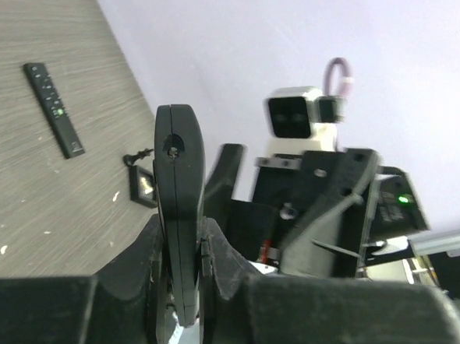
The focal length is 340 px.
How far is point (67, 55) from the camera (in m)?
0.597
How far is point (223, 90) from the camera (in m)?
0.784
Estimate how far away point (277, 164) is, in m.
0.301
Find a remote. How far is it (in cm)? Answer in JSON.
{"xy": [37, 70], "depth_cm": 50.3}
